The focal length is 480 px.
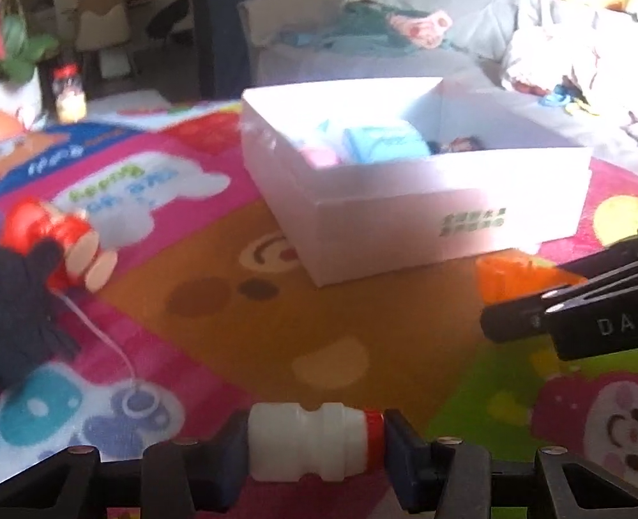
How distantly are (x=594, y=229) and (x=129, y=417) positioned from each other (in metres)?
0.346

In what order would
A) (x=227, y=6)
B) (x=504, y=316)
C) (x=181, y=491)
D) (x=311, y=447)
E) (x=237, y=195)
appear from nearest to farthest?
(x=181, y=491) → (x=311, y=447) → (x=504, y=316) → (x=237, y=195) → (x=227, y=6)

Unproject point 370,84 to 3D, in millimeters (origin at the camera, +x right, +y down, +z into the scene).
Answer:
(47, -160, 411)

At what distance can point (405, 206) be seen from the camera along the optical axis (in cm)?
25.5

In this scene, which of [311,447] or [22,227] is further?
[22,227]

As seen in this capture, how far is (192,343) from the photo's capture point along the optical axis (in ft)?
0.750

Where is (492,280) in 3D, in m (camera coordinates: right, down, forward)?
(0.087, 0.010, 0.230)

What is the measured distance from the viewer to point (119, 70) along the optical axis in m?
3.875

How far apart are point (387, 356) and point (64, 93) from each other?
1.213 meters

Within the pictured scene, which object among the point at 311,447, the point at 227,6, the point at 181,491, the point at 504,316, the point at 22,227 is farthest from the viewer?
the point at 227,6

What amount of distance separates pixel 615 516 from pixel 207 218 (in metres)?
0.318

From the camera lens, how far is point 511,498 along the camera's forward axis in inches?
3.44

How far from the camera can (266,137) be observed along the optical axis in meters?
0.314

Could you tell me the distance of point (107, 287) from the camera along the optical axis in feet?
0.879

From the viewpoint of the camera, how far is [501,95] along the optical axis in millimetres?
1052

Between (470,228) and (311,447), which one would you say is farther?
(470,228)

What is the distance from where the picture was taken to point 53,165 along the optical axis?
1.382ft

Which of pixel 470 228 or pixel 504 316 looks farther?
pixel 470 228

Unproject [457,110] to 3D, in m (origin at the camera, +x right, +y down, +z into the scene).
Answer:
(0.130, -0.143, 0.424)

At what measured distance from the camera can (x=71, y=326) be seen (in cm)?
23.6

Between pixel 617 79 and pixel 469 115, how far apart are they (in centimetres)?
78.5

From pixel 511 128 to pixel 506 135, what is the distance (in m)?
0.010

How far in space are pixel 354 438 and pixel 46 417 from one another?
0.148 meters
